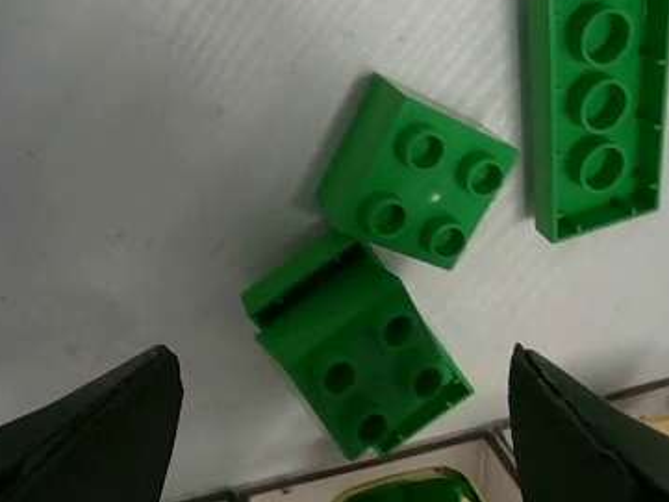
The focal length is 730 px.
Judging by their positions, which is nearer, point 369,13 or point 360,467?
point 369,13

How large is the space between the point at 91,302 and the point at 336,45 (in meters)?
0.08

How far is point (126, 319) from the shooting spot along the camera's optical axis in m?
0.17

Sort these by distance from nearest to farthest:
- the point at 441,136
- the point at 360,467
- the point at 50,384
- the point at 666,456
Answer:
the point at 666,456 → the point at 441,136 → the point at 50,384 → the point at 360,467

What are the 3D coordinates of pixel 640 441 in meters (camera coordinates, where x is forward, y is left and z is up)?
(0.091, -0.040, -0.025)

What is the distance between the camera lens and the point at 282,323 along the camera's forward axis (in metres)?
0.16

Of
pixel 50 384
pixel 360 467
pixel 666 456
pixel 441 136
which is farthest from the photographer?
pixel 360 467

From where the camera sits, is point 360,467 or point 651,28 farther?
point 360,467

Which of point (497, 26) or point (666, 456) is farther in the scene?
point (497, 26)

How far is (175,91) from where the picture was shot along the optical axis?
15.0 cm

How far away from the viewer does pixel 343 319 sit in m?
0.15

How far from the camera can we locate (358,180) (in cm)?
15.2

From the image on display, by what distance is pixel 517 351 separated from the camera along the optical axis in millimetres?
143

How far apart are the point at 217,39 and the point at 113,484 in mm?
86

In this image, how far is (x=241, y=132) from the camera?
6.20 inches

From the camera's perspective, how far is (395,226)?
0.15 m

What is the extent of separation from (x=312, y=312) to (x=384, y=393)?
2.5cm

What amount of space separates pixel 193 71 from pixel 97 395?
0.07m

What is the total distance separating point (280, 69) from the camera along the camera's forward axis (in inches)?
6.03

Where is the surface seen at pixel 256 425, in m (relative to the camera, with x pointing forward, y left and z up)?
(0.196, 0.021, -0.047)

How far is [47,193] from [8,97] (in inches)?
0.81

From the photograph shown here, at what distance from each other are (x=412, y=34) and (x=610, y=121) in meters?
0.05

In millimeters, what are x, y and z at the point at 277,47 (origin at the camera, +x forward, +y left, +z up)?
(151, 12, 42)
